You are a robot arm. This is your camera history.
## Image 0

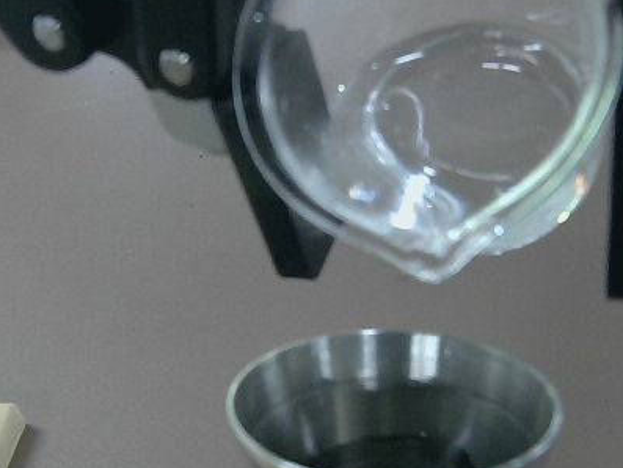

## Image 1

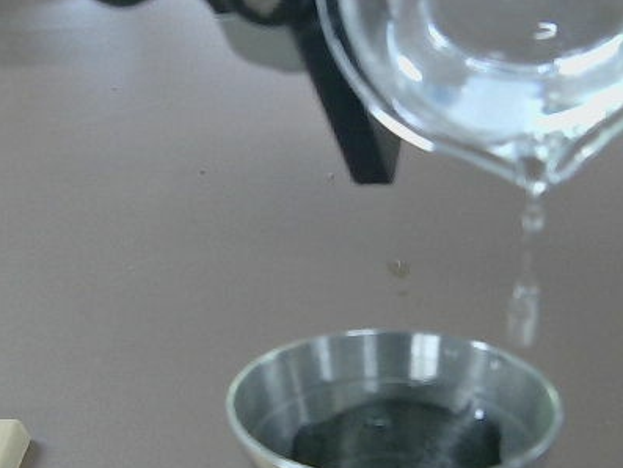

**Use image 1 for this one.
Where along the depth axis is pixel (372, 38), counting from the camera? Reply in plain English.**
Depth: 106 mm.

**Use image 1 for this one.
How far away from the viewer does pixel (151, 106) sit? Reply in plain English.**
It's about 614 mm away.

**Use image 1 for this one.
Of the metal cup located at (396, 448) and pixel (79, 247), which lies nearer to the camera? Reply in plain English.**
The metal cup located at (396, 448) is closest.

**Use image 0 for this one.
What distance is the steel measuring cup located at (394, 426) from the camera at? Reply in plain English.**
That's 122 mm.

